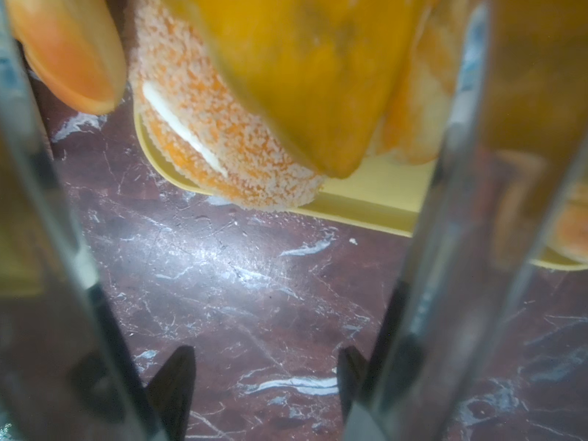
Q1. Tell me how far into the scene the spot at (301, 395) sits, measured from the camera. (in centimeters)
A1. 20.5 cm

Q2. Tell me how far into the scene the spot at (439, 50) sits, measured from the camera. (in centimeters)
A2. 8.5 cm

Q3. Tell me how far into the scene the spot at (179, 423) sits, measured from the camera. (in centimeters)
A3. 7.6 cm

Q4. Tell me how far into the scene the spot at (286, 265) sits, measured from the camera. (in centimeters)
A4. 16.7 cm

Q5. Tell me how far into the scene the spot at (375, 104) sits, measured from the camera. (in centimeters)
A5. 6.9 cm

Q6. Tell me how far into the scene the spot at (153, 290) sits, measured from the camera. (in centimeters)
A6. 17.2 cm

